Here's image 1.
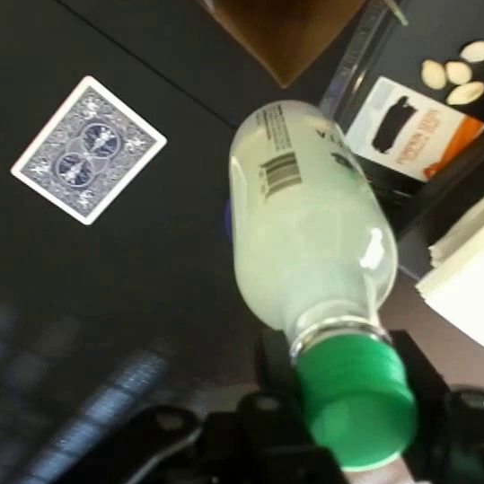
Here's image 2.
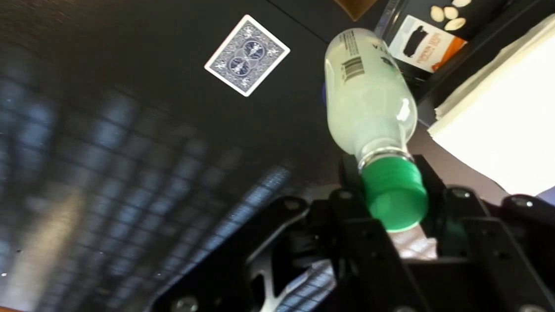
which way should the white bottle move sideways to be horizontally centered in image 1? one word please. Left
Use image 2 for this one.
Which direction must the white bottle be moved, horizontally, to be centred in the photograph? Left
